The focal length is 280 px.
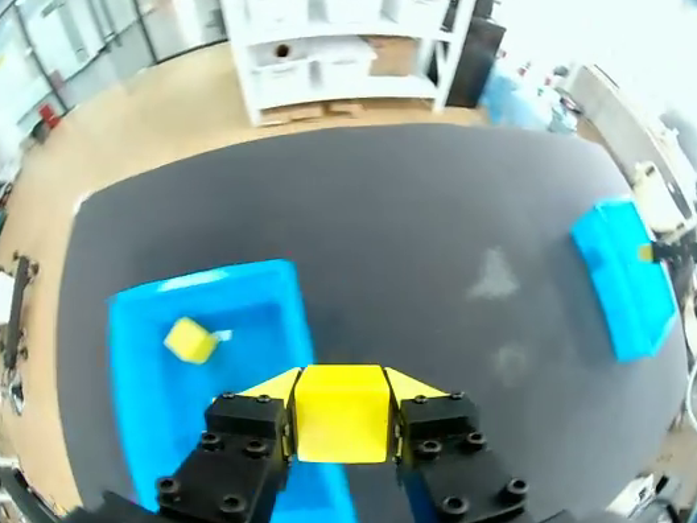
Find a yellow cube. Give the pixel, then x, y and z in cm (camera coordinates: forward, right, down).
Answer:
(341, 452), at (8.8, -0.2, 7.2)

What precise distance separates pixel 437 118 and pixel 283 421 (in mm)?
1773

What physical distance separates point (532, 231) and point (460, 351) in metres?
0.201

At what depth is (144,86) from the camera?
1671 millimetres

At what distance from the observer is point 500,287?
280 mm

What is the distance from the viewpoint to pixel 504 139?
39.0cm

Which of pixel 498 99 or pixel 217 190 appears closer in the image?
pixel 217 190

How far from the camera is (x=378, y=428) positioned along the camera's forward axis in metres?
0.089

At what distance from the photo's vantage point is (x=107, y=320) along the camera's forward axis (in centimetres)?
23.4

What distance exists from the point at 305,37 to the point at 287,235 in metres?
1.471

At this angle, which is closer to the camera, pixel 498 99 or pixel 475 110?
pixel 498 99

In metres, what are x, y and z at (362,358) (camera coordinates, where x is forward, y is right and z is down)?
(0.243, 0.013, 0.088)

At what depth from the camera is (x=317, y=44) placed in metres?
1.133

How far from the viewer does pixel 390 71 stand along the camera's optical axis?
1340mm

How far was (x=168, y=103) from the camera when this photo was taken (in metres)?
1.506

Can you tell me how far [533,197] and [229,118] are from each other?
1651 mm

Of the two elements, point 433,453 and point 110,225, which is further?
point 110,225

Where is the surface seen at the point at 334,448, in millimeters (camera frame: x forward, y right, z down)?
(88, -5, 70)
